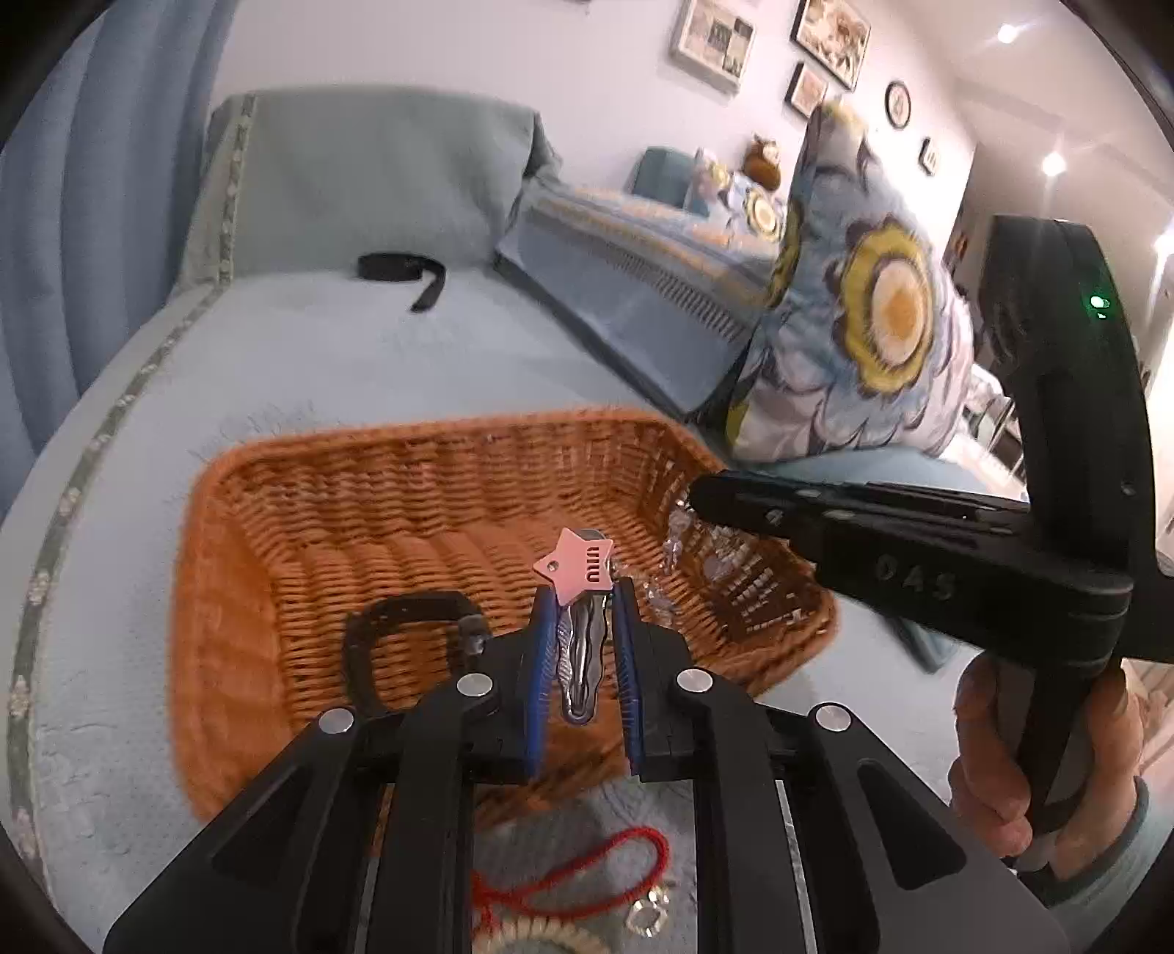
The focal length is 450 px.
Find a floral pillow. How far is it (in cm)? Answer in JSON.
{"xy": [862, 349], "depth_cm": 35.1}
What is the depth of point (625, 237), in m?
0.623
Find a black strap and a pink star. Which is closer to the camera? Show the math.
Black strap: pixel (381, 266), depth ≈ 73.1 cm
Pink star: pixel (577, 568), depth ≈ 12.5 cm
Compare the depths: 12.5 < 73.1
Closer: pink star
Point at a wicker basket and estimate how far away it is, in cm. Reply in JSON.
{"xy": [299, 531], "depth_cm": 20.8}
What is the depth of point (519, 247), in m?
0.868
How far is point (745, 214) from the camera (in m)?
1.047
